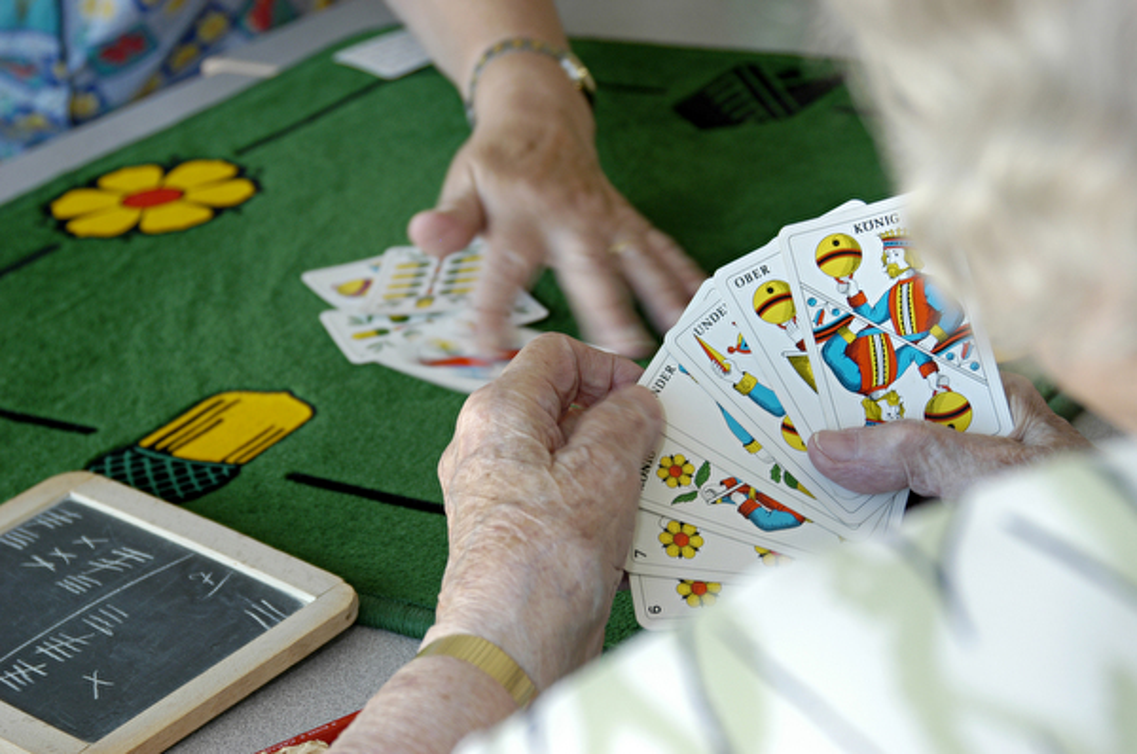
the playing card located at (753,398) to the spot at pixel (156,448) dist ... 239 mm
depth at the playing card located at (753,398) ... 503 mm
spatial distance the spot at pixel (406,269) to the spot at pixel (474,504) ... 261 mm
camera range to the spot at pixel (406,269) ... 691 mm
the spot at pixel (783,520) depth estimate ... 484 mm
